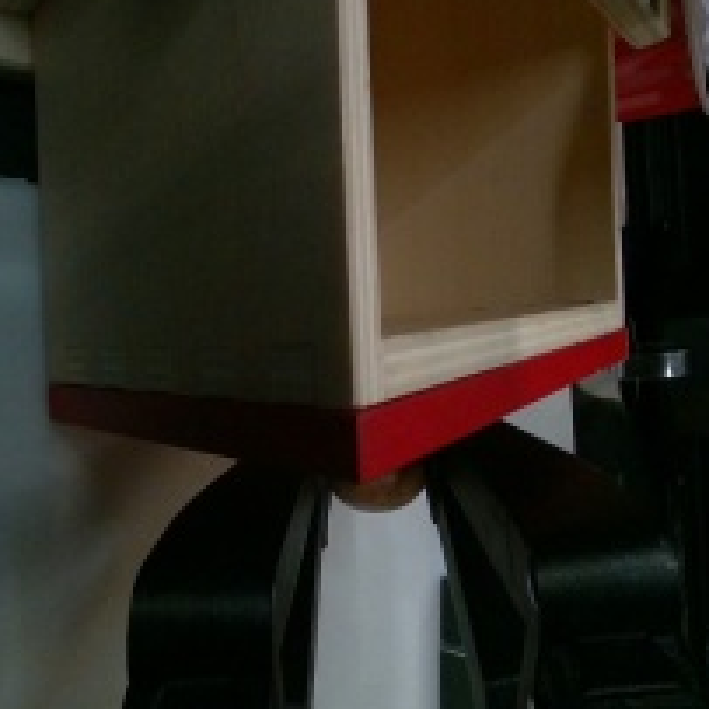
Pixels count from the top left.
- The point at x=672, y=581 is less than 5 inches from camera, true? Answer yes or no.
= yes
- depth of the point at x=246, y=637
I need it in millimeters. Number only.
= 71
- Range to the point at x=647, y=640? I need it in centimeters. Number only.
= 7.3
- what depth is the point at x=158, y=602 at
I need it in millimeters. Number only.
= 72
